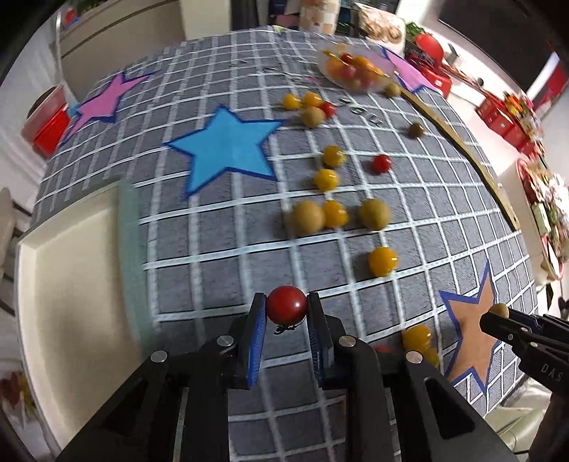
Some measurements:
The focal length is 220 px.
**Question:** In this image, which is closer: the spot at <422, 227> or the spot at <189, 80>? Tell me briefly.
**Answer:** Pretty sure it's the spot at <422, 227>.

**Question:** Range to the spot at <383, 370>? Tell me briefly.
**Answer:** The depth is 6.2 centimetres.

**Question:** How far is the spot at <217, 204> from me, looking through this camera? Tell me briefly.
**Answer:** It's 17.9 centimetres away.

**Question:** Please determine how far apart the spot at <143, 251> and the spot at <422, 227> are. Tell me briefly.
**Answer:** My estimate is 25.9 centimetres.

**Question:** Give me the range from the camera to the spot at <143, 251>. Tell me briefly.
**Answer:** Roughly 15.9 centimetres from the viewpoint.

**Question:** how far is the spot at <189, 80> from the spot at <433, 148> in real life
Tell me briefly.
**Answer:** 37.2 centimetres or so.

